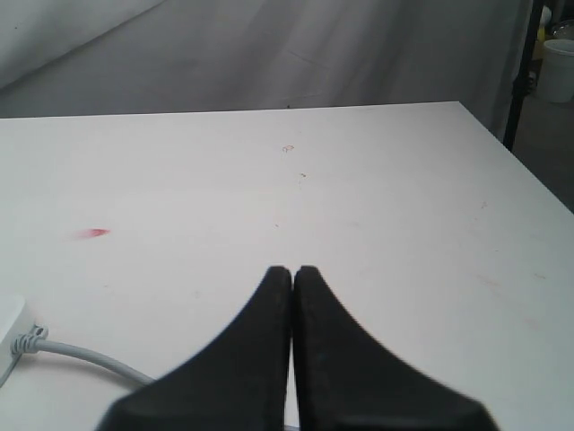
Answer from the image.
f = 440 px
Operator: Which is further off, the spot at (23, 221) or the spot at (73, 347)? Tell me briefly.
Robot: The farther one is the spot at (23, 221).
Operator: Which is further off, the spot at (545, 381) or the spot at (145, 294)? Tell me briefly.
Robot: The farther one is the spot at (145, 294).
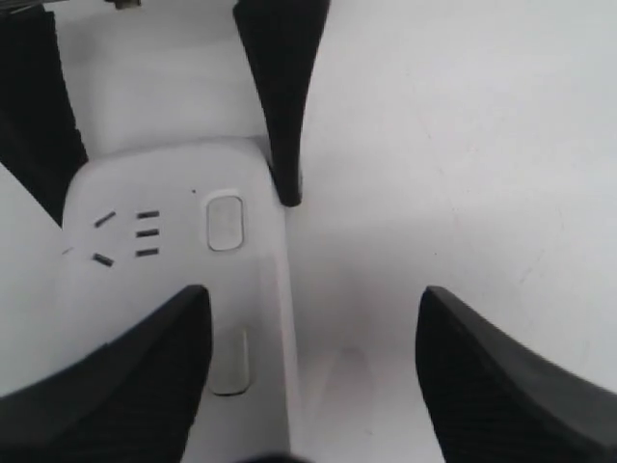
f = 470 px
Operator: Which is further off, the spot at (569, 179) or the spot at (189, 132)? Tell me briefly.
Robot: The farther one is the spot at (189, 132).
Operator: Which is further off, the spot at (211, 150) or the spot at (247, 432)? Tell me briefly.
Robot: The farther one is the spot at (211, 150).
